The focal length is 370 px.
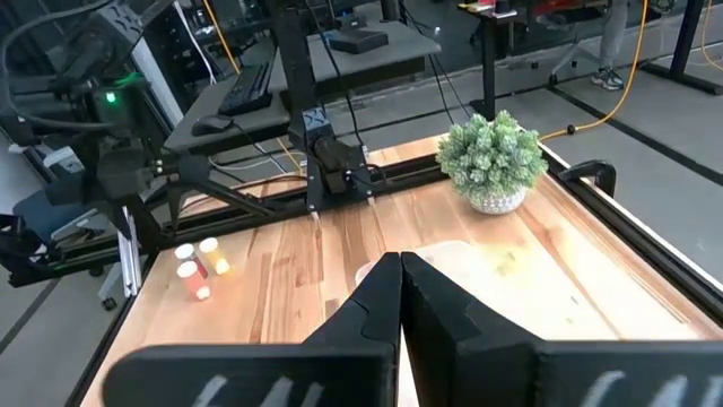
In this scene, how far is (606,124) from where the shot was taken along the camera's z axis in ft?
7.799

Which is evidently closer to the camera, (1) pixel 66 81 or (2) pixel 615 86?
(1) pixel 66 81

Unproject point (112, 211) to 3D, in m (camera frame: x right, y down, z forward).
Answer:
(-0.374, 0.013, 0.527)

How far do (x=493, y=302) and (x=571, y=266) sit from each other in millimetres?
116

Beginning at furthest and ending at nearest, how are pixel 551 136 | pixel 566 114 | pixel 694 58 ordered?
pixel 694 58 > pixel 566 114 > pixel 551 136

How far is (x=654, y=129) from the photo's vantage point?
7.308 ft

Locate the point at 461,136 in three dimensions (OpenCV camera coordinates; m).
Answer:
(0.137, -0.099, 0.544)

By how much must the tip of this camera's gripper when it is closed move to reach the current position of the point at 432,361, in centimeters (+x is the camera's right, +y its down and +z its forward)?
(0.2, 1.2, -3.9)

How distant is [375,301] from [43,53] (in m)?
0.656

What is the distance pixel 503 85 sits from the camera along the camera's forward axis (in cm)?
322.3

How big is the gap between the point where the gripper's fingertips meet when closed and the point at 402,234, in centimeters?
47.5

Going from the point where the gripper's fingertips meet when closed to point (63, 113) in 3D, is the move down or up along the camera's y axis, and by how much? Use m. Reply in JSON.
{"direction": "up", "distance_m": 0.119}

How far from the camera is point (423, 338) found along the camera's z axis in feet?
0.248

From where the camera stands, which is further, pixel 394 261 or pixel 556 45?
pixel 556 45

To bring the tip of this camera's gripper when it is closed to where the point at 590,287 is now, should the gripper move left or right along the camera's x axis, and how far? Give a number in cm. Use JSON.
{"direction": "right", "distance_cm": 25.3}

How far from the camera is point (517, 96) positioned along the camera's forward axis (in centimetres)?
301.5

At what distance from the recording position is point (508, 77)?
10.946 ft

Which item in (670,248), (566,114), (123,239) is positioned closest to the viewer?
(670,248)

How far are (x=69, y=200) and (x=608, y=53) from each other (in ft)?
11.311

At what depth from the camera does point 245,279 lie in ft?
1.862

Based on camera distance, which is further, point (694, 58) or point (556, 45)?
point (556, 45)

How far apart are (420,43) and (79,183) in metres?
0.852

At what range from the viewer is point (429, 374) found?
7.2 cm

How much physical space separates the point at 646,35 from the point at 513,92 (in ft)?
4.174

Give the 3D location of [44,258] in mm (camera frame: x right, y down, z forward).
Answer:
(-620, 105, 689)

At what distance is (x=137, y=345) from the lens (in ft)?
1.647

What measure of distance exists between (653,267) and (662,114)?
2543 mm
